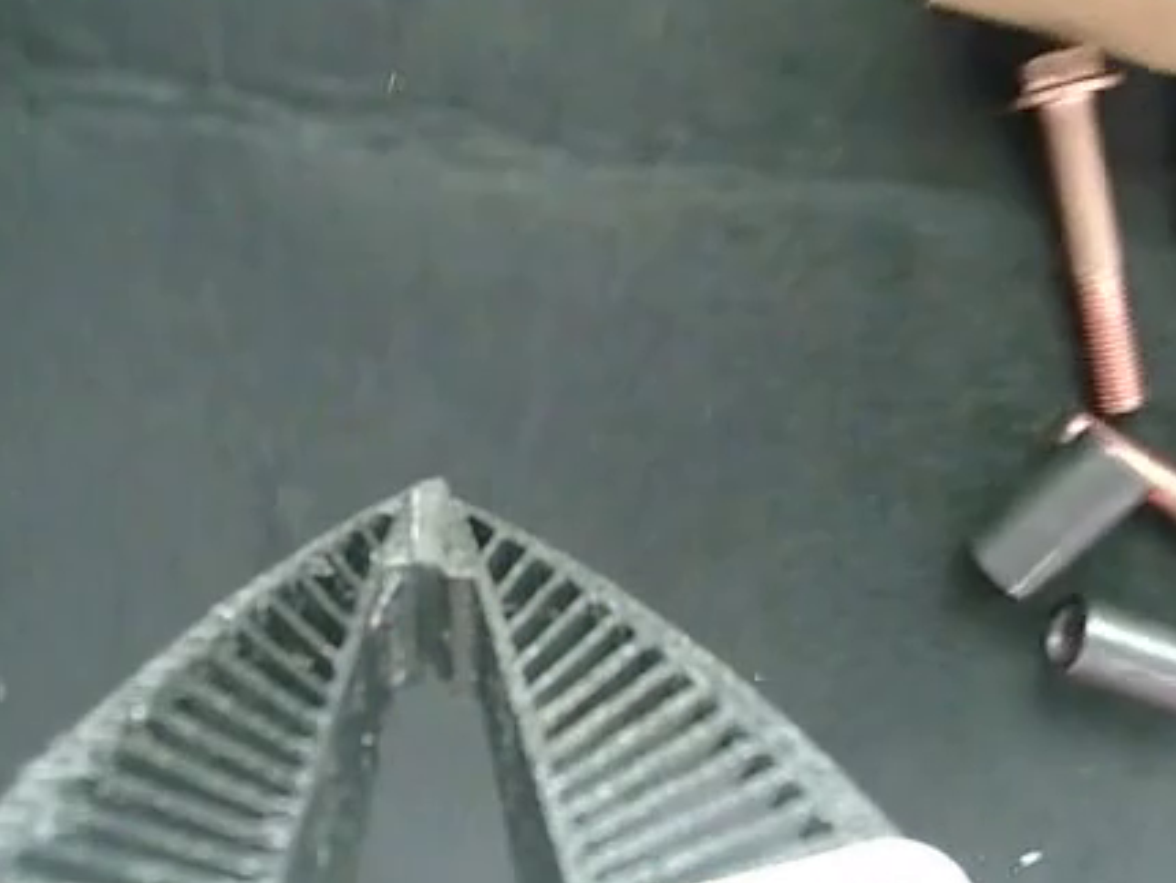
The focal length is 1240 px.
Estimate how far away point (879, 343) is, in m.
0.243
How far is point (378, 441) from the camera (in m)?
0.239
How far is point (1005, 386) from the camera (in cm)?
24.4
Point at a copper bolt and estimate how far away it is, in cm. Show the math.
Position in the image: (1062, 80)
Edge pixels: (1066, 51), (1094, 405)
Size in pixels = sqrt((1094 - 1066)^2 + (405 - 51)^2) = 355 px
True size ≈ 6.9 cm
Distance from the camera = focal length * true size / size in pixels = 1240 * 6.9 / 355 = 24.1 cm
